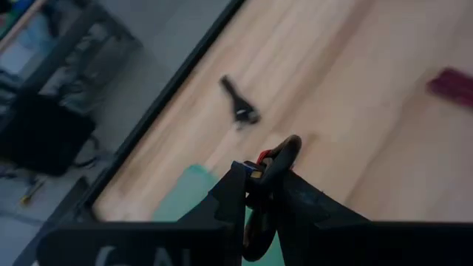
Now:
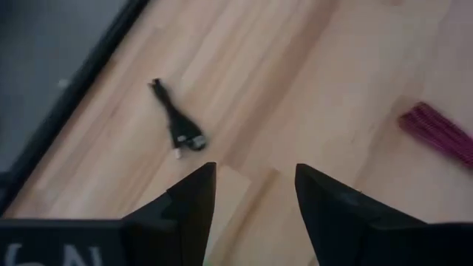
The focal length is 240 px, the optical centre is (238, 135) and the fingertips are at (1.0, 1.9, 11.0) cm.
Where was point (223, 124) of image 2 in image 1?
[273, 104]
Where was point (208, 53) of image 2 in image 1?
[264, 56]
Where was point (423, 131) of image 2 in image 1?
[451, 91]
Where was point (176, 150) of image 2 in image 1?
[237, 124]
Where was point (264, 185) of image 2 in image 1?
[306, 146]
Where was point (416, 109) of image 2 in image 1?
[442, 75]
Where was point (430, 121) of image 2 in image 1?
[456, 82]
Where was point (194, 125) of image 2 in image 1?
[251, 106]
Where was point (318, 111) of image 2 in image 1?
[353, 87]
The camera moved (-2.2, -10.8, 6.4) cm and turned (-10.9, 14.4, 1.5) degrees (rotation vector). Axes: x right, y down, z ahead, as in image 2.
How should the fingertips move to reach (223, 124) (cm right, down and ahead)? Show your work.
Same point in image 1: (273, 104)
Lens distortion: small
With the camera's turn undone = (273, 104) rotated by (10.9, -14.4, -1.5) degrees = (211, 56)
Shift in y = 56 - 124 = -68 px
Pixels from centre = 56 - 135 = -79 px
Depth = (focal length * move down - pixels from centre * move ahead) / shift = (240 * (-10.8) - (-79) * 6.4) / (-68) = (-2592 - (-505.6)) / (-68) = -2086.4 / (-68) = 30.7 cm
Right of the camera = (x - centre x) * depth / focal length = (223 - 238) * 30.7 / 240 = -1.9 cm
Down from the camera = (y - centre y) * depth / focal length = (124 - 135) * 30.7 / 240 = -1.4 cm
From the fingertips = (right, down, depth) - fingertips = (-1.9, -1.4, 30.7) - (1.0, 1.9, 11.0) = (-2.9, -3.3, 19.7) cm
Would closing now pinch that exact spot? no
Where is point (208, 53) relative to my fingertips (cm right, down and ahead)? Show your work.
Same point in image 1: (264, 56)
Lens distortion: small
With the camera's turn undone = (264, 56) rotated by (10.9, -14.4, -1.5) degrees = (200, 1)
Shift in y = 1 - 53 = -52 px
Pixels from centre = 1 - 135 = -134 px
Depth = (focal length * move down - pixels from centre * move ahead) / shift = (240 * (-10.8) - (-134) * 6.4) / (-52) = (-2592 - (-857.6)) / (-52) = -1734.4 / (-52) = 33.4 cm
Right of the camera = (x - centre x) * depth / focal length = (208 - 238) * 33.4 / 240 = -4.2 cm
Down from the camera = (y - centre y) * depth / focal length = (53 - 135) * 33.4 / 240 = -11.4 cm
From the fingertips = (right, down, depth) - fingertips = (-4.2, -11.4, 33.4) - (1.0, 1.9, 11.0) = (-5.2, -13.3, 22.4) cm
Would closing now pinch that exact spot? no
